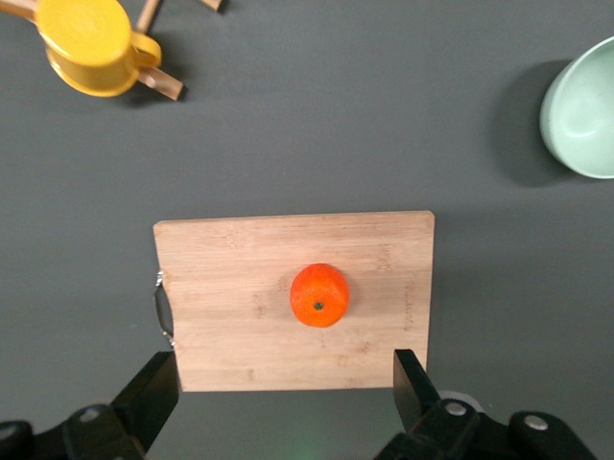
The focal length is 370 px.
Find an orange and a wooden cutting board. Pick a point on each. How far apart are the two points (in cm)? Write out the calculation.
Orange: pixel (320, 289), depth: about 40.1 cm
Wooden cutting board: pixel (228, 268), depth: about 45.6 cm
Gap across the image: about 11.3 cm
Depth gap = 45.6 - 40.1 = 5.5 cm
Total distance = sqrt(gap across the image^2 + depth gap^2) = sqrt(11.3^2 + 5.5^2) = 12.6 cm
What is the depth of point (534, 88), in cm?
40.1
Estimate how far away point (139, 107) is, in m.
0.414
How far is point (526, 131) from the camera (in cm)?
41.3
